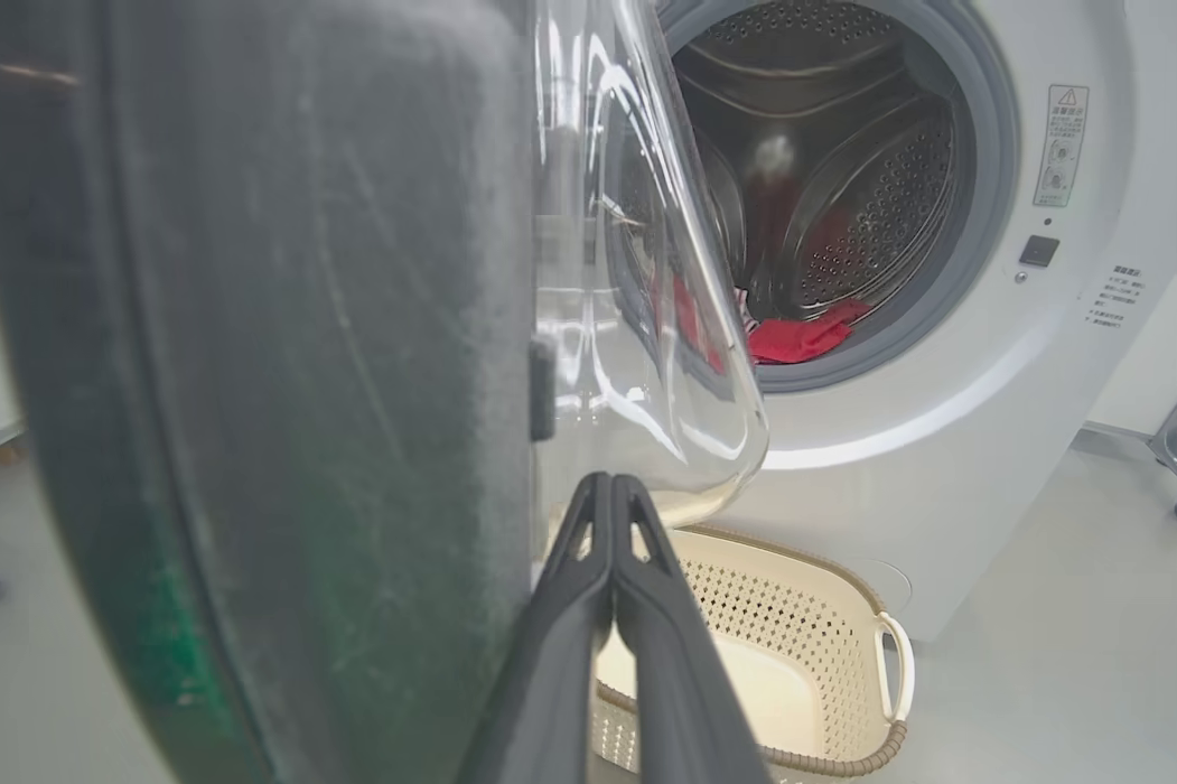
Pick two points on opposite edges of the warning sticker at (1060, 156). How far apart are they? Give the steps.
Real size ≈ 7.7 cm
Opposite edges: (1053, 206), (1070, 86)
Size in pixels = √((1070 − 1053)² + (206 − 86)²) = 121 px
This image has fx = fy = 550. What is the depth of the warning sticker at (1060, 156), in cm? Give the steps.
Depth = focal length × real size / size in pixels = 550 × 7.7 / 121 = 35.0 cm
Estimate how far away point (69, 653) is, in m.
0.522
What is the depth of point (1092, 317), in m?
0.399
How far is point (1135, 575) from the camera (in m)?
0.811
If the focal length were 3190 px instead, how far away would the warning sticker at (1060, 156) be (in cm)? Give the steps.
Depth = focal length × real size / size in pixels = 3190 × 7.7 / 121 = 203.0 cm
